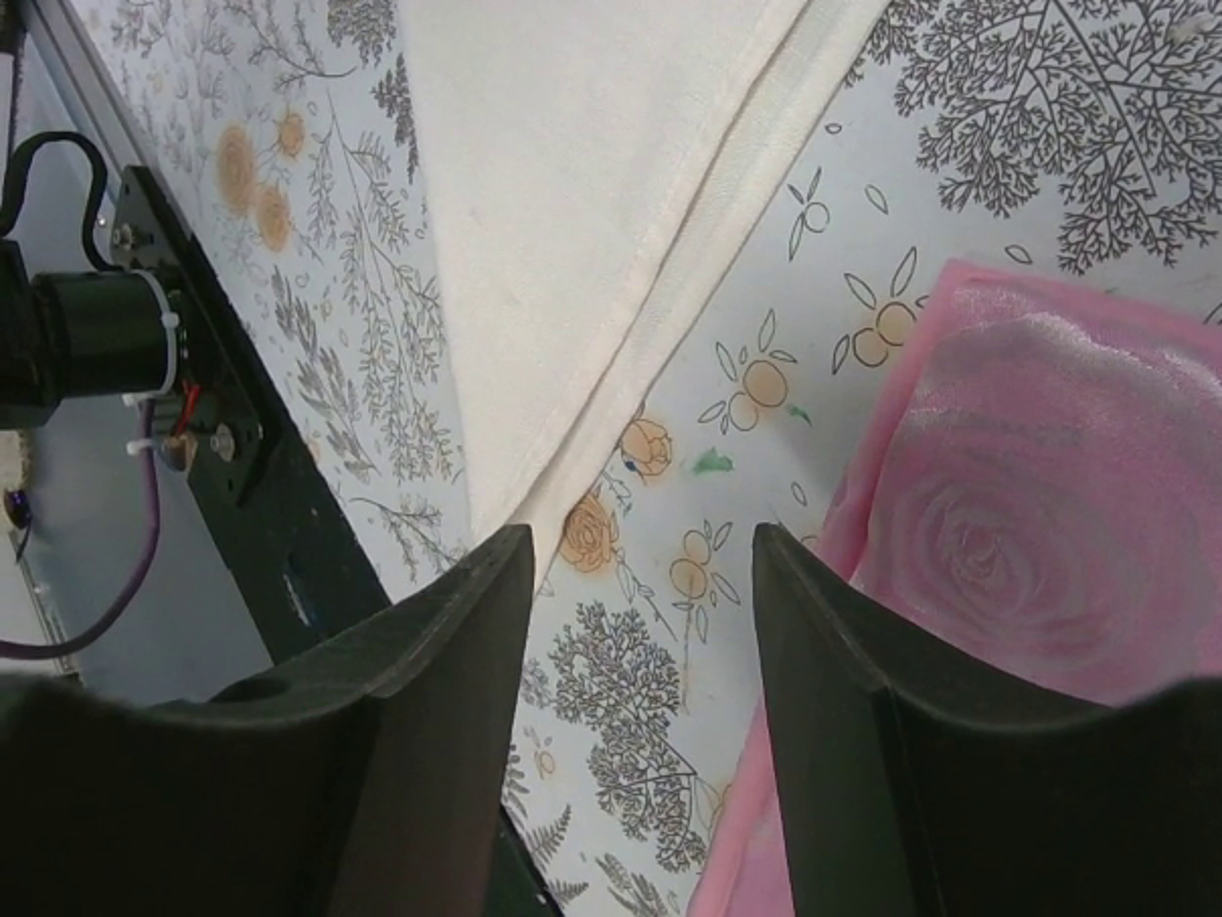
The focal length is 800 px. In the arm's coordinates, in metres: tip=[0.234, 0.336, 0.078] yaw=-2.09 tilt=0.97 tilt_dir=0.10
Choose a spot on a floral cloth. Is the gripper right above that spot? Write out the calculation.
Floral cloth: pixel (1055, 108)
Where the gripper would land: (804, 492)
Gap right in the image ~ 0.053 m
Gap up in the image ~ 0.081 m
Image right, in the arm's axes = (cos(yaw), sin(yaw)) = (cos(-2.09), sin(-2.09)) = (-0.496, -0.868)
Image up, in the arm's axes = (-sin(yaw), cos(yaw)) = (0.868, -0.496)
Move = gap right * image right + gap up * image up = 0.053 * (-0.496, -0.868) + 0.081 * (0.868, -0.496) = (0.044, -0.086) m
Goal = tip + move = (0.234, 0.336) + (0.044, -0.086) = (0.278, 0.250) m
Length of the move = sqrt(0.044**2 + (-0.086)**2) = 0.097 m
Lined up (within 0.02 m)? 0.097 >= 0.02, so no
